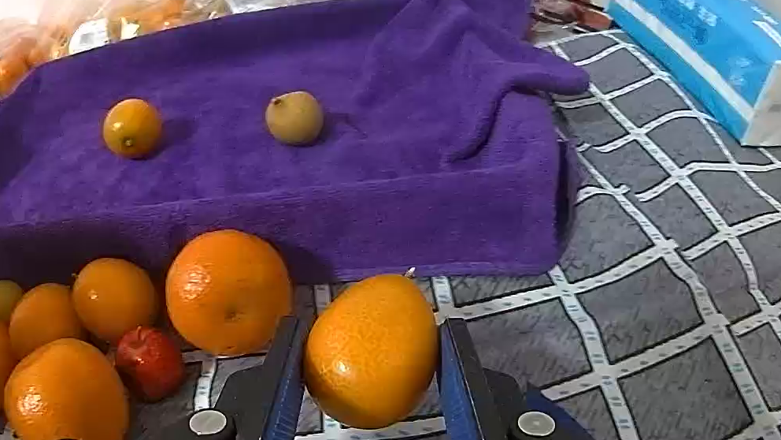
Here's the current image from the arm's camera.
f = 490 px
Is the breadth of the orange at pixel <369, 350> smaller than 0.07 m? Write 1 for yes and 0 for no.
Answer:
1
Which is the more distant of the orange at pixel <369, 350> and the purple towel at pixel <238, 177>?
Answer:
the purple towel
how far away is the checked cloth at pixel <757, 287> from the camera in this shot
Roughly is fine.
Answer:
0.14 m
